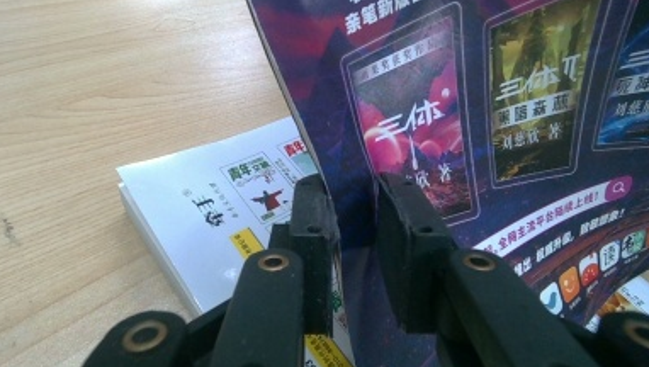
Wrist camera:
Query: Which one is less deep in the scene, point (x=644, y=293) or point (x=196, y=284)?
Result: point (x=196, y=284)
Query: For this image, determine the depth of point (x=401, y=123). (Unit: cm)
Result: 10.5
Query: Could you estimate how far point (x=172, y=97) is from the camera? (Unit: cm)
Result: 21.7
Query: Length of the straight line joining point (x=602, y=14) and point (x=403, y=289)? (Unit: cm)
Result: 9.9
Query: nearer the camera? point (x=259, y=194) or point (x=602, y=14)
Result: point (x=602, y=14)
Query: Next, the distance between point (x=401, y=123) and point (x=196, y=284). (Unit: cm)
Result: 9.2
